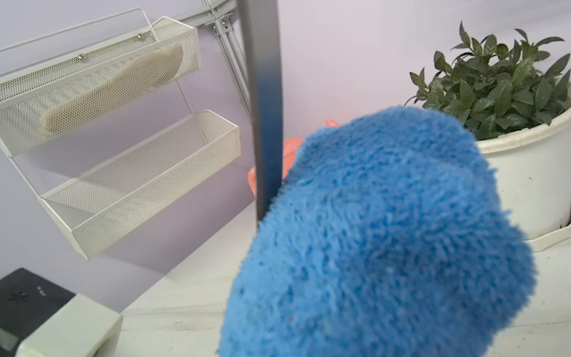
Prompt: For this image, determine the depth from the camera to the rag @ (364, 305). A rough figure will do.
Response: 2 inches.

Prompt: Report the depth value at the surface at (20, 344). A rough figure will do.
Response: 4 inches.

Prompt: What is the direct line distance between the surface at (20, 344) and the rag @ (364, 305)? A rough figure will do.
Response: 5 inches.

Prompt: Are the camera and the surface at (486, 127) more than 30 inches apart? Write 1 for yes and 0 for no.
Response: 0

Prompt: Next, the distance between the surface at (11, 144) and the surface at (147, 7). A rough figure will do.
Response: 15 inches.

